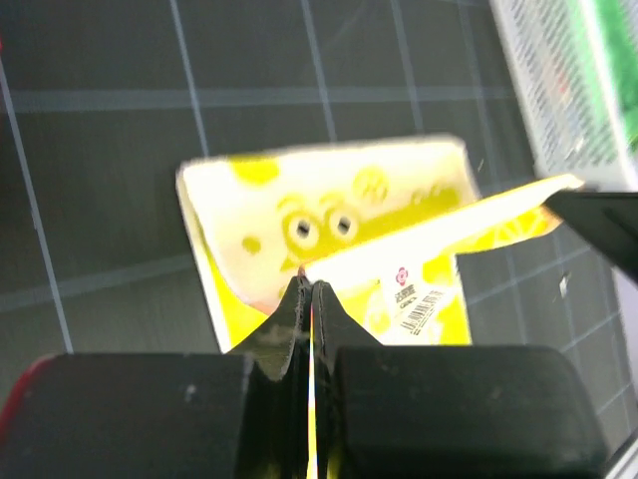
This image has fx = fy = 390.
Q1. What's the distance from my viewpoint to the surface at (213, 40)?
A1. 0.280 metres

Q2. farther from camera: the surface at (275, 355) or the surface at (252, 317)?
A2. The surface at (252, 317)

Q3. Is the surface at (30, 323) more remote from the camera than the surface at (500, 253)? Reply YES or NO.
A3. NO

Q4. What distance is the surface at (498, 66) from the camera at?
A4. 0.459 metres

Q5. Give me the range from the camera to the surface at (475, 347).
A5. 0.035 metres

